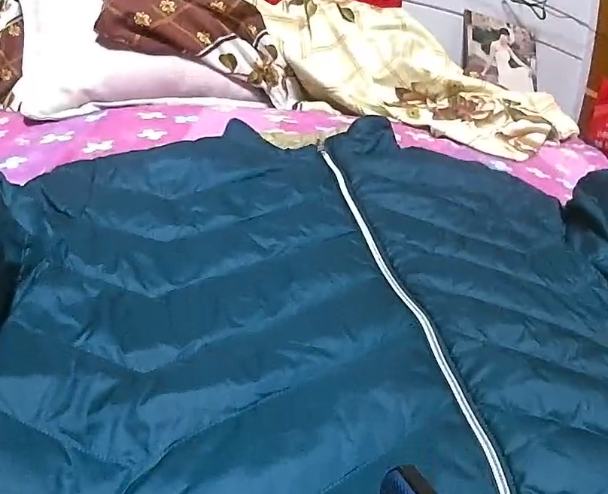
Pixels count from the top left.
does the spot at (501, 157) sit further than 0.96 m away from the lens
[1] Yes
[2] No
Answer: 2
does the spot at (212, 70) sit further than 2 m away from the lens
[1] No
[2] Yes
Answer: 1
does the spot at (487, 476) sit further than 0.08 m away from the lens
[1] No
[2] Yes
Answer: 2
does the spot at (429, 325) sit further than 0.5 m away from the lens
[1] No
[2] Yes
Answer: 1
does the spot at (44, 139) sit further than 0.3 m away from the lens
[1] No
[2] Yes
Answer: 2
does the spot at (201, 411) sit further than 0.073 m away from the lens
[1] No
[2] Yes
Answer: 2
